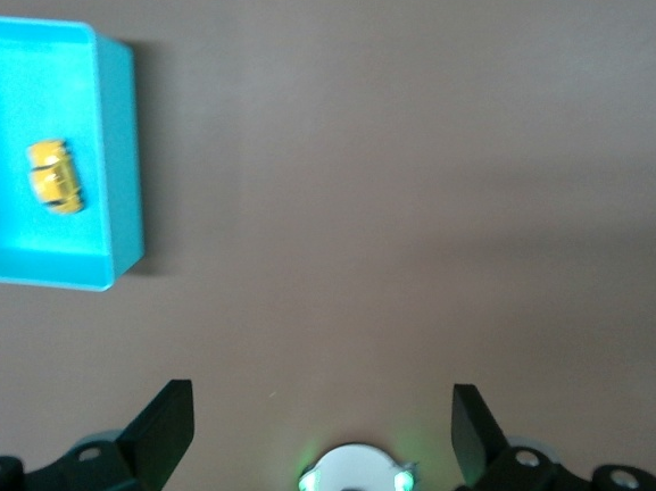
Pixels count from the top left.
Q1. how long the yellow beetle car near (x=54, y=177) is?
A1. 0.103 meters

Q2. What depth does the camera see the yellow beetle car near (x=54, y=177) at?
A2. 0.601 meters

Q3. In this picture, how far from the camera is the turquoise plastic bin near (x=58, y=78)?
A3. 0.600 meters

